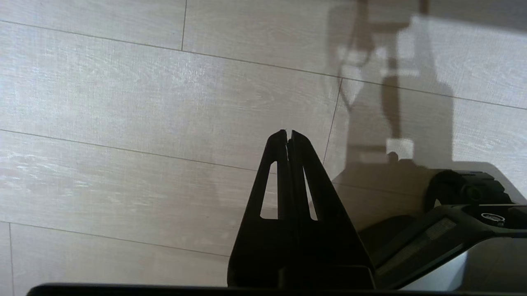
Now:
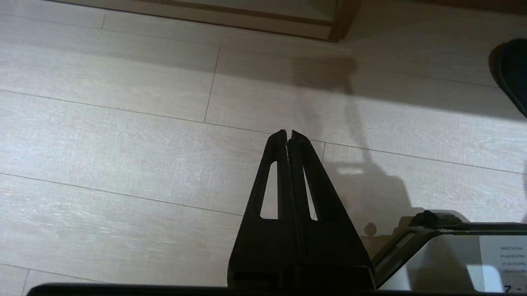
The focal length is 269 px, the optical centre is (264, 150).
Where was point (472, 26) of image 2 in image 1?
out of view
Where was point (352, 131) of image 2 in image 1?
[380, 62]
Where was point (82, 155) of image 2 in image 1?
[30, 96]
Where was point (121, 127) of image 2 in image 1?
[71, 58]
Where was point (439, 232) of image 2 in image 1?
[492, 233]
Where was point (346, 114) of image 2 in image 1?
[375, 37]
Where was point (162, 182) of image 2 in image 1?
[138, 130]
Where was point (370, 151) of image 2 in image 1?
[400, 90]
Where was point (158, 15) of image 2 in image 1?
out of view
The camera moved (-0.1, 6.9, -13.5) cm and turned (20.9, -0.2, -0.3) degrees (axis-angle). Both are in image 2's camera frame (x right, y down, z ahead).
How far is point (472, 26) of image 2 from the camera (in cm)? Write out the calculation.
Same point in image 1: out of view, so can't triangulate
Depth by eye ≈ 64.8 cm
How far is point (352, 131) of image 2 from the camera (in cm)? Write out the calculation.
Same point in image 1: (380, 62)
Lens distortion: small
Without the rotation = (380, 62) rotated by (-20.9, 0.2, 0.3) degrees = (376, 164)
Shift in y = 164 - 131 = 33 px
Pixels from centre = 164 - 150 = 14 px
Depth = (focal length × move down - pixels from centre × move ahead) / shift = (269 × 6.9 - 14 × (-13.5)) / 33 = (1856.1 - (-189)) / 33 = 2045.1 / 33 = 62.0 cm
